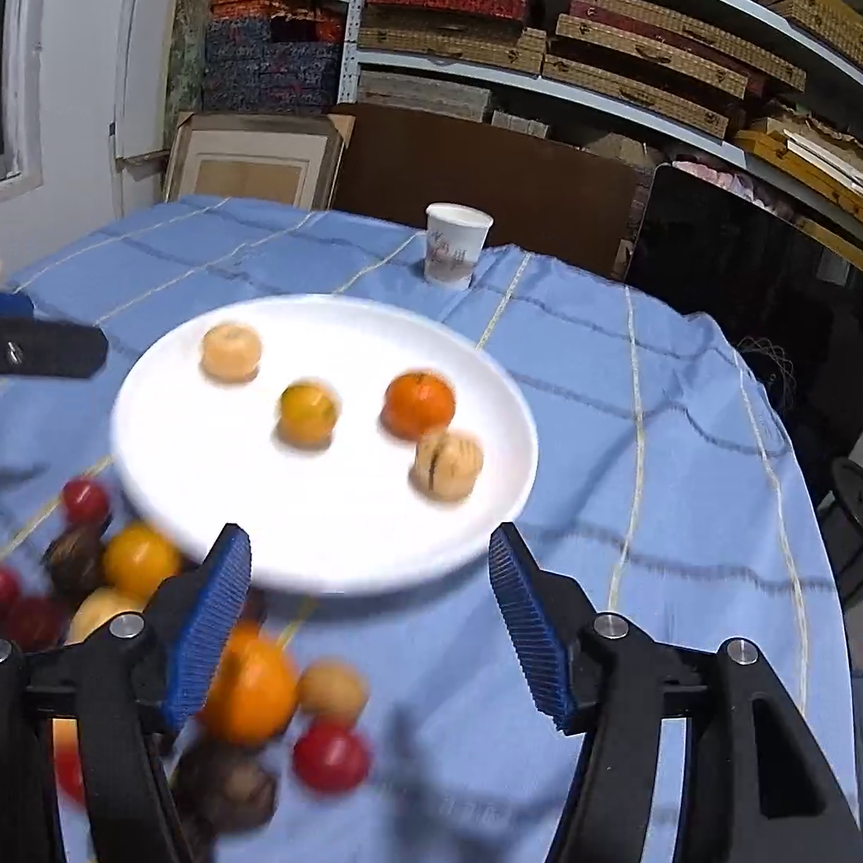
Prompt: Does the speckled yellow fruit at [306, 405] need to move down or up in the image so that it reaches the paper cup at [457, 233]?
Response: Up.

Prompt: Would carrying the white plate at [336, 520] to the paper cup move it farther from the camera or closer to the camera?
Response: Farther.

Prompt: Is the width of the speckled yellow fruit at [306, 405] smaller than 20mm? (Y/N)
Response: N.

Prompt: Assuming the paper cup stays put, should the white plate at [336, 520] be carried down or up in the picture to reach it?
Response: Up.

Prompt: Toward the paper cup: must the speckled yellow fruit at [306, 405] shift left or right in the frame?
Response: Right.

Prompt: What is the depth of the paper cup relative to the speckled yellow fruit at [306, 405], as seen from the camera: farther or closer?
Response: Farther.

